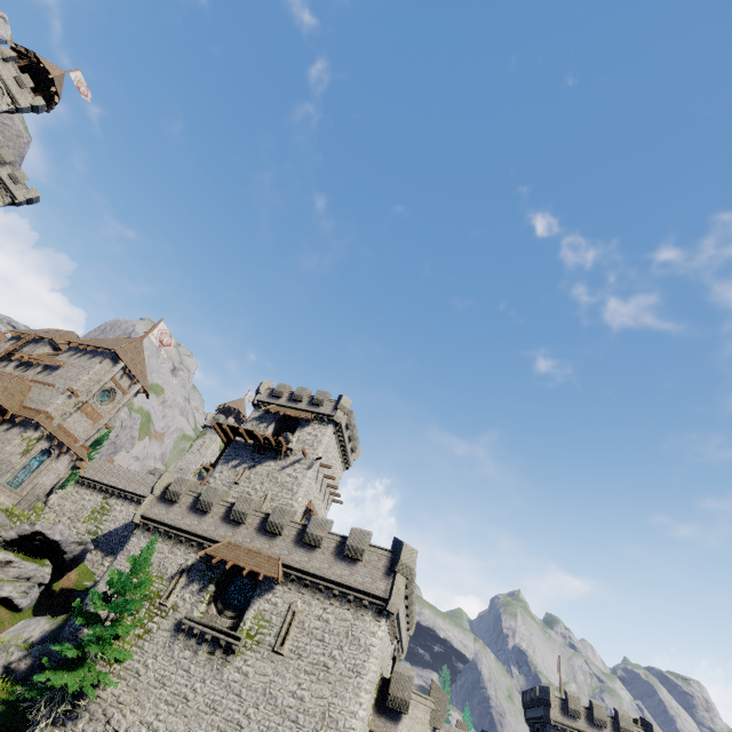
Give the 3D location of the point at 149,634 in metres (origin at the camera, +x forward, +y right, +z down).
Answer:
(22.80, -13.50, 16.71)

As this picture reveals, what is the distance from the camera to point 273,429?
4034 centimetres

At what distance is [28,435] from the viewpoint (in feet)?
103

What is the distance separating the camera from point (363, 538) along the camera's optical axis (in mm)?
24781

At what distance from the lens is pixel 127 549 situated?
26625 mm

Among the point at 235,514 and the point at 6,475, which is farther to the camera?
the point at 6,475

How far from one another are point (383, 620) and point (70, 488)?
1766 inches

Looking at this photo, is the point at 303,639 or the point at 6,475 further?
the point at 6,475

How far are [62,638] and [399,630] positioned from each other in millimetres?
22564

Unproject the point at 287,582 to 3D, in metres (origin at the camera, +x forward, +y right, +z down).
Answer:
(24.12, -5.16, 14.29)

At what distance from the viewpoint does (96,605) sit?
2009cm

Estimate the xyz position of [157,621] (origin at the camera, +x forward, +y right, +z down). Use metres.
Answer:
(23.23, -13.25, 16.23)

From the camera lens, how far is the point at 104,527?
137 ft

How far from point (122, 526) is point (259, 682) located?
30.3 m

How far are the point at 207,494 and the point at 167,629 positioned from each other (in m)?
8.42

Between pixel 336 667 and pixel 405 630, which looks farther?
pixel 405 630

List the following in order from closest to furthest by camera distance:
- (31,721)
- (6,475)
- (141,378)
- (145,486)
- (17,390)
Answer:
(31,721) < (6,475) < (17,390) < (141,378) < (145,486)

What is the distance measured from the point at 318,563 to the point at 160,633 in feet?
34.0

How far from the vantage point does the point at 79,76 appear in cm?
5828

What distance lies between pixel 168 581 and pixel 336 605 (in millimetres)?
11727

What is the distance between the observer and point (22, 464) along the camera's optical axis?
103ft

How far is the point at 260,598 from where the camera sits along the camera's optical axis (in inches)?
930

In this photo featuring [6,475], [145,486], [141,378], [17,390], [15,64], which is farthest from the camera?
[15,64]
